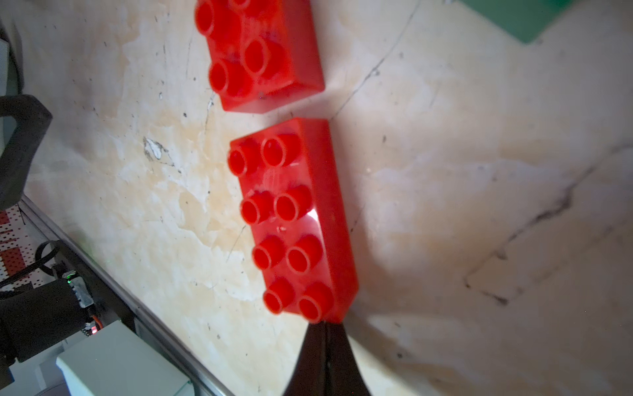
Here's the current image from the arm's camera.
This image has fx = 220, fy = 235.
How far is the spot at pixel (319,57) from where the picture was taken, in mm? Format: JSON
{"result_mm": 78}
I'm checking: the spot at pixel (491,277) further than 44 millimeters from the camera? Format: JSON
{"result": true}
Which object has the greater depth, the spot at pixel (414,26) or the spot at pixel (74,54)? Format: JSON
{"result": "spot at pixel (74,54)"}
